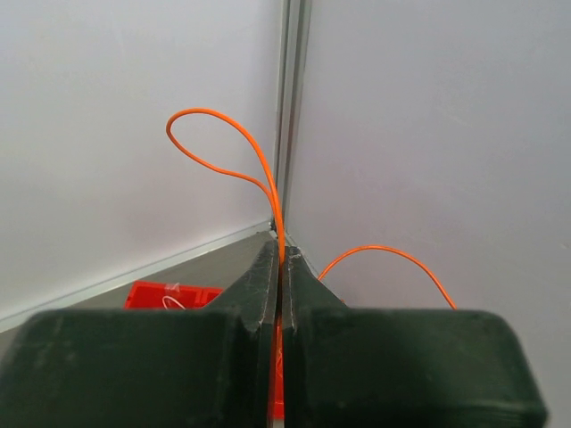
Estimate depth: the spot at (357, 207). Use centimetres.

I'd estimate 55.7 cm.

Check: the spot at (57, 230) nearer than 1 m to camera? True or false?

true

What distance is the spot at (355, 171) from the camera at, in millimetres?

533 mm or so.

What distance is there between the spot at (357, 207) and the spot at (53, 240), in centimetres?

Straight line: 49.7 cm.

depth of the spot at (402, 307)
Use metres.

Around 0.535 m.

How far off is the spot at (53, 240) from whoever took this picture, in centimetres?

The depth is 56.8 cm.

